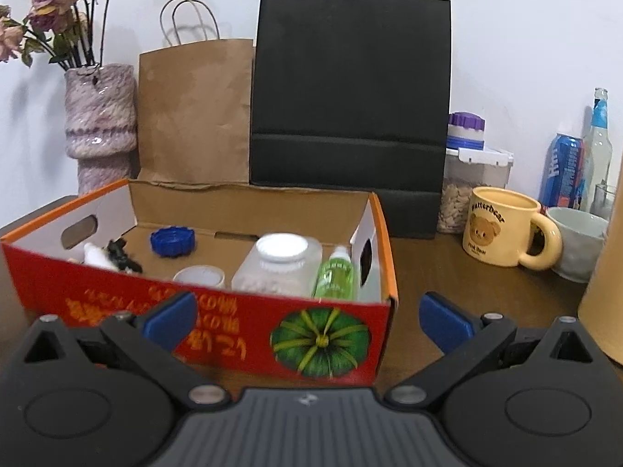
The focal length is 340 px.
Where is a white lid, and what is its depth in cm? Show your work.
Pixel: (284, 247)
Endpoints: (256, 248), (307, 248)
Size in the image = 307 - 256 = 51 px
Real size: about 4.1 cm
Distance = focal length * real size / size in the image = 340 * 4.1 / 51 = 27.3 cm
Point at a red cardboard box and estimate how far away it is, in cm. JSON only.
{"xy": [327, 341], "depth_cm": 19.1}
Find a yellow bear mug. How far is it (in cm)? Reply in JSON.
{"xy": [501, 216], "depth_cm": 35.8}
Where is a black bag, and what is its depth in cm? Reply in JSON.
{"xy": [350, 81], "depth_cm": 40.9}
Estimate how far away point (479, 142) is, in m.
0.426
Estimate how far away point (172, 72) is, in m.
0.477
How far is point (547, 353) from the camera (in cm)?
6.2
